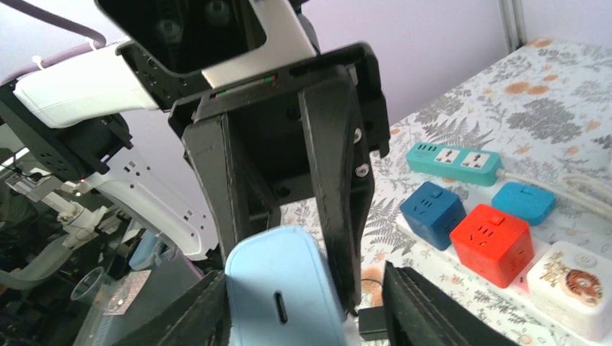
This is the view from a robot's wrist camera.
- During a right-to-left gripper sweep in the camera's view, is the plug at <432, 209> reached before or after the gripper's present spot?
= before
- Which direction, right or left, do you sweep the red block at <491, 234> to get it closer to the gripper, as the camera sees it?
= left
